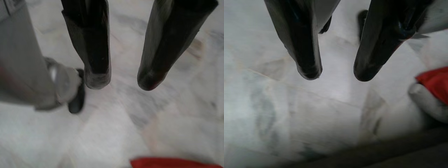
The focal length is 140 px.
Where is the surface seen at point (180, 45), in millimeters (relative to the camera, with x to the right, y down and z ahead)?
(30, -17, 60)

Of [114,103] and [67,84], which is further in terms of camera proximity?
[114,103]

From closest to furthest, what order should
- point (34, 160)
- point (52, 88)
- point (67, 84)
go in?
point (52, 88) < point (67, 84) < point (34, 160)

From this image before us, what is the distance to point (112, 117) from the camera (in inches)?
22.88

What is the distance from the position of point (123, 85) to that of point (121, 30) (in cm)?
26.2

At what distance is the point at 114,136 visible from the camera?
56.9cm

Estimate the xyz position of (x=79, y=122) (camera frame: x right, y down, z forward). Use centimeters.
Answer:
(-14.0, 15.3, 57.4)

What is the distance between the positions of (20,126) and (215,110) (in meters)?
0.841

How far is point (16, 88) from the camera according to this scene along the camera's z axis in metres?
0.171

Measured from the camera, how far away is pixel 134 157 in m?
0.558

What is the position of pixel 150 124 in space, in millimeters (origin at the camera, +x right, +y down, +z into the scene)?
(160, 166, 582)

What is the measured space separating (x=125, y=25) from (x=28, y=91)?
58.3cm

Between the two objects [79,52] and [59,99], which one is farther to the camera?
[59,99]

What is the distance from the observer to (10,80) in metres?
0.161

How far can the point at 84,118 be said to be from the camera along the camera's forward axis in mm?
578

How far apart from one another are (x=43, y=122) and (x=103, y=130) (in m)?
0.254

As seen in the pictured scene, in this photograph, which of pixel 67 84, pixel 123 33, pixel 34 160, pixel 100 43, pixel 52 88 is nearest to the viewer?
pixel 100 43

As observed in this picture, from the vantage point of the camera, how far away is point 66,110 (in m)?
0.579

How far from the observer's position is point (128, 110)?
0.588 m

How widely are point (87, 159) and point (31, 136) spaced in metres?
0.247

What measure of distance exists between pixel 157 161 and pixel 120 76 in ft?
1.199

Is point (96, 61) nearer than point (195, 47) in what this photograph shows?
Yes

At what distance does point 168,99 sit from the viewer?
60.5cm
